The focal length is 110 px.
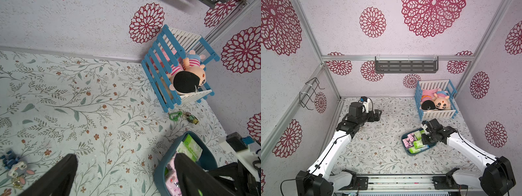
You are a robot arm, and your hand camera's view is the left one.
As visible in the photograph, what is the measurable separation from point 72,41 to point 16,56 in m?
0.195

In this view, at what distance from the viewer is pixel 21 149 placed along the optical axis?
0.884 feet

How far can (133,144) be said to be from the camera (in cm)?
38.8

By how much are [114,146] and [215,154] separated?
0.492 m

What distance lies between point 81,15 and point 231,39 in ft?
2.504

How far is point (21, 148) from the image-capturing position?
0.269 metres

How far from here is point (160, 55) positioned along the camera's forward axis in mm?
507

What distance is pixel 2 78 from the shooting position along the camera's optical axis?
0.325 metres

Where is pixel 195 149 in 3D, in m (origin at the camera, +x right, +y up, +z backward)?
(0.240, -0.181, -0.412)

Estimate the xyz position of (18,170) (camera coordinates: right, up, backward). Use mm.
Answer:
(-241, -147, -233)

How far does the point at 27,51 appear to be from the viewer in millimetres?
403

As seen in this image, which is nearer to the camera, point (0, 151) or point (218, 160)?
point (0, 151)

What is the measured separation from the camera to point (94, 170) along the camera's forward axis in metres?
0.309

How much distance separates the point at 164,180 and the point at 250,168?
0.204 meters

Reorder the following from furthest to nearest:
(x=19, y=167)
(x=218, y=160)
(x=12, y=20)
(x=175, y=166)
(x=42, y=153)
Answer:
1. (x=218, y=160)
2. (x=12, y=20)
3. (x=42, y=153)
4. (x=19, y=167)
5. (x=175, y=166)

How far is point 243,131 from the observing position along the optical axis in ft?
1.968

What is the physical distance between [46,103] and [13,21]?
271 mm

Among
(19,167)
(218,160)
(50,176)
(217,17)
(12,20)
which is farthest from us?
(217,17)

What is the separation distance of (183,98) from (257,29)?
48.4cm

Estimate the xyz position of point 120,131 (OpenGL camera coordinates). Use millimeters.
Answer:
(-37, -113, -393)

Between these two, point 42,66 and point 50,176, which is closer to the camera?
point 50,176

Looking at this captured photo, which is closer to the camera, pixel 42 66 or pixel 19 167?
pixel 19 167

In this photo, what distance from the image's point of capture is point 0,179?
9.20 inches
